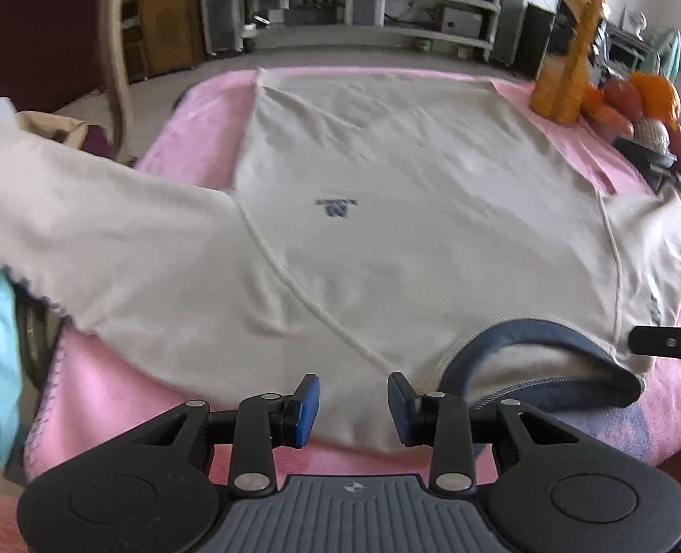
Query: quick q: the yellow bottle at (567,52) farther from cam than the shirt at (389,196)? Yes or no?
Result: yes
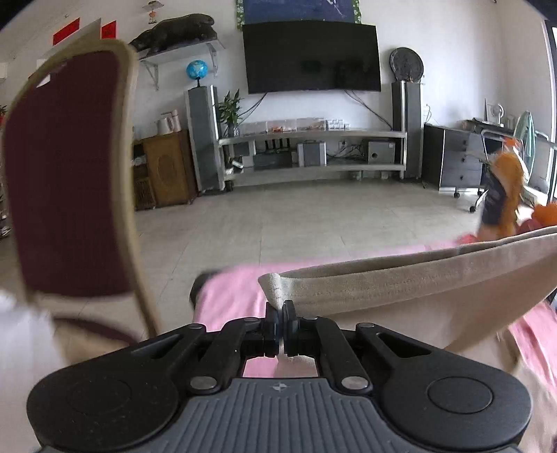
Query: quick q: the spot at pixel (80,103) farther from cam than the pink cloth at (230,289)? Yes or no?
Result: no
